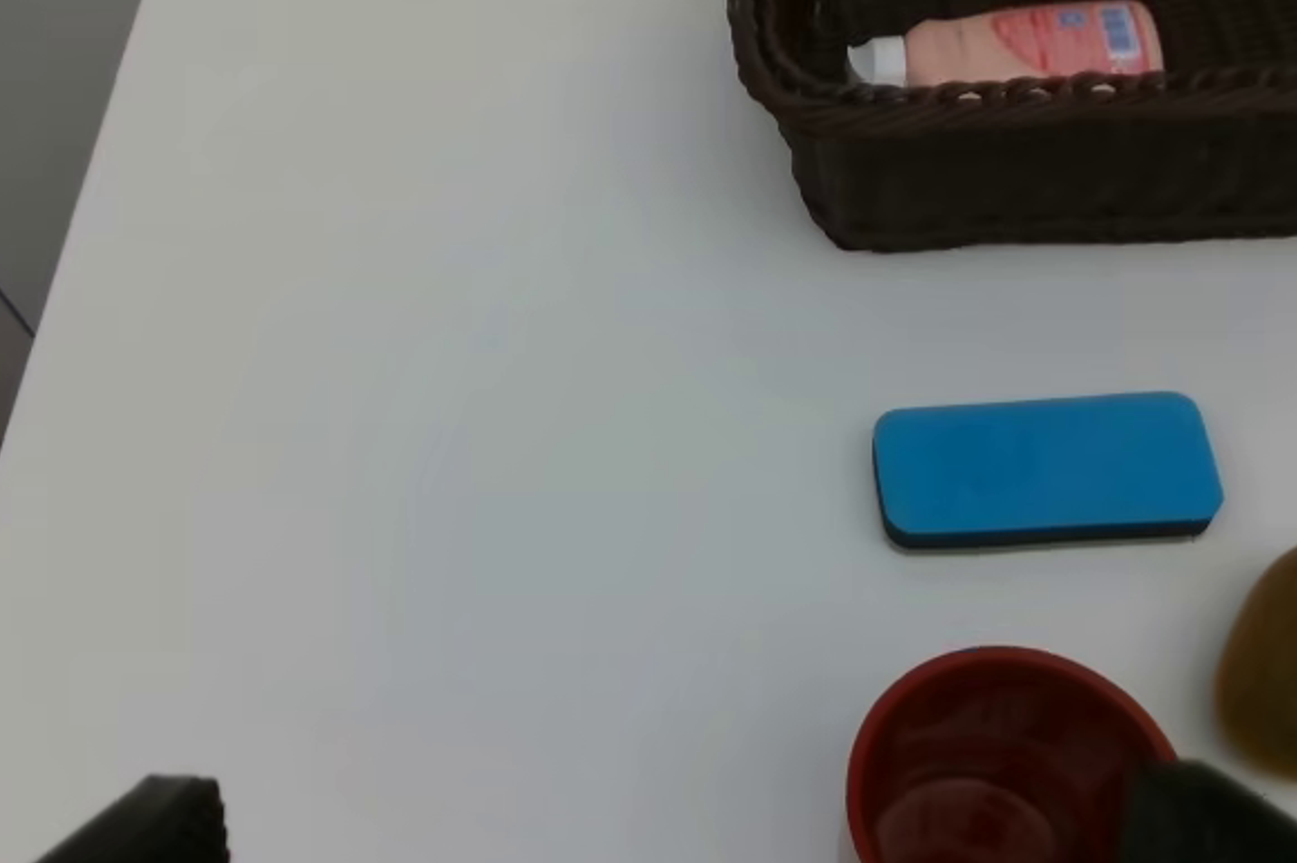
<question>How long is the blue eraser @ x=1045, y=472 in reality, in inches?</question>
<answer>4.4 in.</answer>
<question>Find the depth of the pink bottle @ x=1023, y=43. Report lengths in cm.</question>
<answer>51.8 cm.</answer>
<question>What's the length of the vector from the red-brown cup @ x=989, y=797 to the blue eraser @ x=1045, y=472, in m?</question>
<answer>0.111 m.</answer>
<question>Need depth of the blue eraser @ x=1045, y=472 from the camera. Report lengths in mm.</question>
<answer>458 mm.</answer>
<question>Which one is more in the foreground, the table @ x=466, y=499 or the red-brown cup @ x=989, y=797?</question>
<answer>The red-brown cup.</answer>
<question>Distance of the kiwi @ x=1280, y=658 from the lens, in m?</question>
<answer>0.398 m.</answer>
